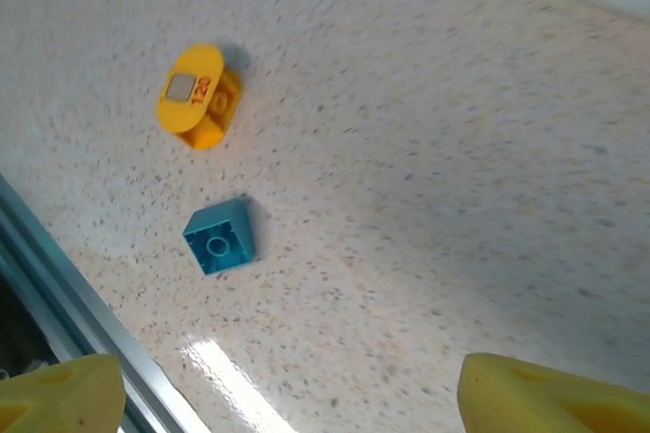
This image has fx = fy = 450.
How far apart sideways are the gripper tips and the small blue brick at (218, 236), and in what direction, in mm? Answer: left by 39 millimeters
how far do the fingers have to go forward to get to the small blue brick at (218, 236)
Use mm. Answer: approx. 160 millimeters
